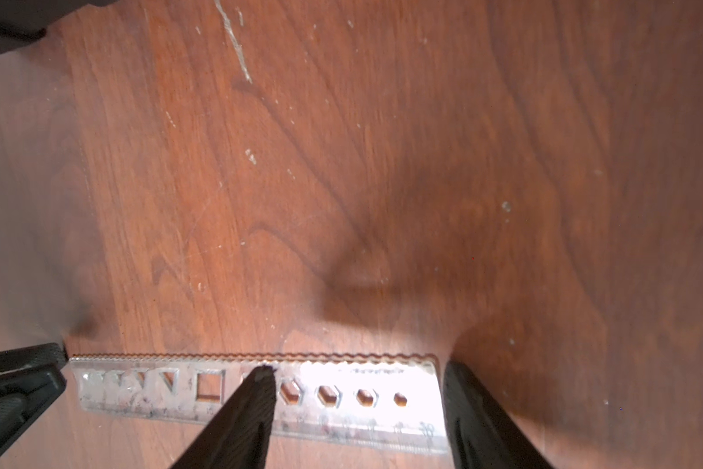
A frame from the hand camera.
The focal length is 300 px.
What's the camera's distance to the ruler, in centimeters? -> 10.9 cm
